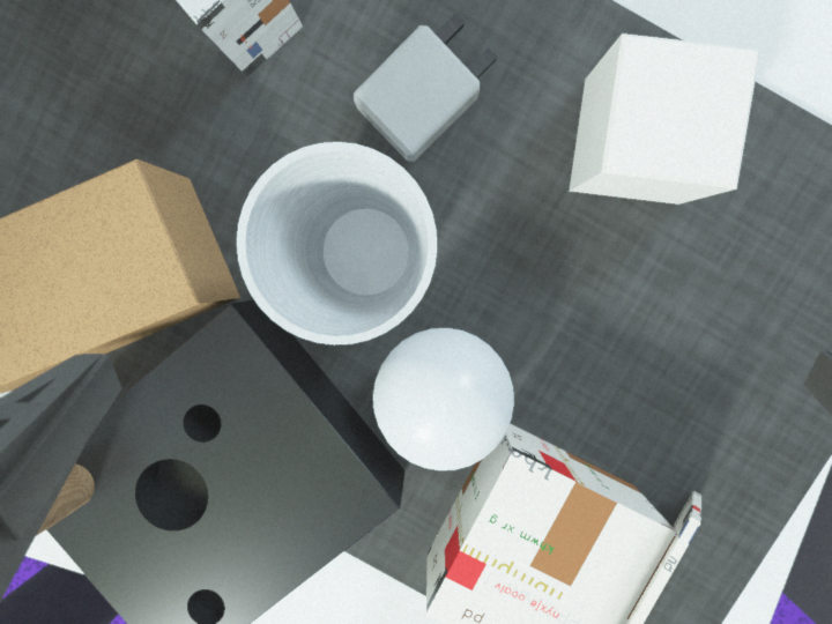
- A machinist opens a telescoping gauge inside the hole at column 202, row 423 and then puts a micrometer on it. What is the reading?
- 17 mm
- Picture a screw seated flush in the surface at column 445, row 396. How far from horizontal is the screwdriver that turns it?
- 77 degrees
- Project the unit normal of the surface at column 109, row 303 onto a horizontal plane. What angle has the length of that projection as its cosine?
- 90 degrees
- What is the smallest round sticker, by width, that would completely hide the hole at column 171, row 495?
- 33 mm
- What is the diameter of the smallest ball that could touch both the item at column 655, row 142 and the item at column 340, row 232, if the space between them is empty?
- 74 mm
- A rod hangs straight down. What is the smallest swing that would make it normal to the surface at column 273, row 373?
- 0 degrees
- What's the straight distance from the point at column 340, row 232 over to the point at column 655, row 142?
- 147 mm
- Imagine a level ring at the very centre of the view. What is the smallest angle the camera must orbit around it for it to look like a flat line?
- 85 degrees
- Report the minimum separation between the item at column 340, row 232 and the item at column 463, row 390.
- 17 mm
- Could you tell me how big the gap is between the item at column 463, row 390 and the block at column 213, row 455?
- 13 mm
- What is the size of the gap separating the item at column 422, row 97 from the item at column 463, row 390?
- 82 mm
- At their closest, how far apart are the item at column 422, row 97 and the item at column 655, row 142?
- 45 mm
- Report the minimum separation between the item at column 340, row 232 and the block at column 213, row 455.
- 27 mm
